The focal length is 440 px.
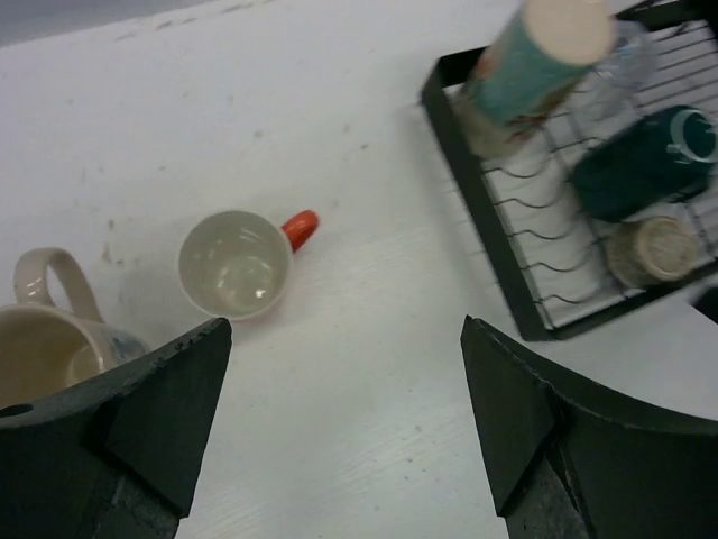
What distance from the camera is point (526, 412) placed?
0.327 ft

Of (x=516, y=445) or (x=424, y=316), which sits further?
(x=424, y=316)

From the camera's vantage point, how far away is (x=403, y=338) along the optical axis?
16.78 inches

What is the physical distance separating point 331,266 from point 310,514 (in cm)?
22.5

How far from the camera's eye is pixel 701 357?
1.563 ft

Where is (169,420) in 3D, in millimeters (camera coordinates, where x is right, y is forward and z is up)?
(-46, 102, -34)

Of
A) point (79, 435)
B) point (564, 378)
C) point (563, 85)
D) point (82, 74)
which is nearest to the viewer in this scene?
point (79, 435)

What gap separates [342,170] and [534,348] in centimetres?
26.9

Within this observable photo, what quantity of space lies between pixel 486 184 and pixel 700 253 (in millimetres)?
296

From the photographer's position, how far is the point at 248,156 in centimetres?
43.4

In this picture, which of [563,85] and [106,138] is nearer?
[563,85]

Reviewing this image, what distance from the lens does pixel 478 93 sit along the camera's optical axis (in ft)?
1.276

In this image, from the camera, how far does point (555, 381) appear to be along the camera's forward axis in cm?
9.2

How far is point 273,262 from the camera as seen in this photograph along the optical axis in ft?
1.208

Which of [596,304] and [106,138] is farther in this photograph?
[596,304]

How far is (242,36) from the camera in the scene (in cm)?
45.6

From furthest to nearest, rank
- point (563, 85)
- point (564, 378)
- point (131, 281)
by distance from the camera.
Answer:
point (131, 281)
point (563, 85)
point (564, 378)

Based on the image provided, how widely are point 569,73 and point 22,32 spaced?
50.5 centimetres

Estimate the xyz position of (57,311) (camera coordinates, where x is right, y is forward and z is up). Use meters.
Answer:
(-0.183, 0.257, -0.023)

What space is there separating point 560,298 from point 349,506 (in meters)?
0.291

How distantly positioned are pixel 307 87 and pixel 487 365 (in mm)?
408

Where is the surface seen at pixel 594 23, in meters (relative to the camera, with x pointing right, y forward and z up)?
(0.171, 0.324, 0.187)

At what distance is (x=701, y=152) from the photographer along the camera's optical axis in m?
0.353
